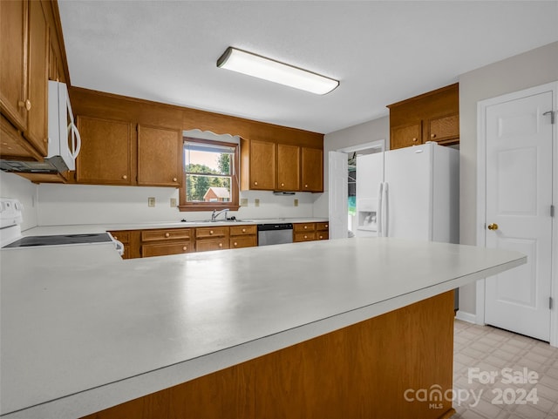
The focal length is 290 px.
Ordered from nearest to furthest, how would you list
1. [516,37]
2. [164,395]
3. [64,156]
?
[164,395], [64,156], [516,37]

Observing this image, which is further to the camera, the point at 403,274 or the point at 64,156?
the point at 64,156

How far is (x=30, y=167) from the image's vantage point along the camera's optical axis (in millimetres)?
1938

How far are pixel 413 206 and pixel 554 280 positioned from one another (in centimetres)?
121

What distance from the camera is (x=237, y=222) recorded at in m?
3.91

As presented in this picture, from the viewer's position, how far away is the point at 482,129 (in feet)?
9.06

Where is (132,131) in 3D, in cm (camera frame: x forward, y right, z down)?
(343, -174, -93)

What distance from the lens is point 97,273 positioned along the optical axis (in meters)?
0.90

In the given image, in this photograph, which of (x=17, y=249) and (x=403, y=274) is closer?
(x=403, y=274)

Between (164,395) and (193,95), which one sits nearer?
(164,395)

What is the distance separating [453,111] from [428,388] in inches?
110

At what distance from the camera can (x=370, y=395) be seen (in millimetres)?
1152

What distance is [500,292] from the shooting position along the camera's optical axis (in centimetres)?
265

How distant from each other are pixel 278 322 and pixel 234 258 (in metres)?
0.68

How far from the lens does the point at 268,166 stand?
4492mm

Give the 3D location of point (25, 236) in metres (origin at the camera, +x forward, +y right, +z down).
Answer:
(2.11, -1.84, 0.20)

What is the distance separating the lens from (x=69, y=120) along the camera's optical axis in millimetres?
1943

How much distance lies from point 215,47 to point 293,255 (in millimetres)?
1995

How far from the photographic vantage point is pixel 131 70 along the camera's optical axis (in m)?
2.76

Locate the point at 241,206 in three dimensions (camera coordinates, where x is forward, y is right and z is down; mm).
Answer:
(4578, -586, -41)

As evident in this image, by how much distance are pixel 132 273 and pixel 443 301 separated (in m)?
1.39

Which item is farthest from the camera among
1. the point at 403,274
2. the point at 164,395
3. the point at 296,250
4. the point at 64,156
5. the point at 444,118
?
the point at 444,118

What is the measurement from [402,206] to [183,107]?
294cm
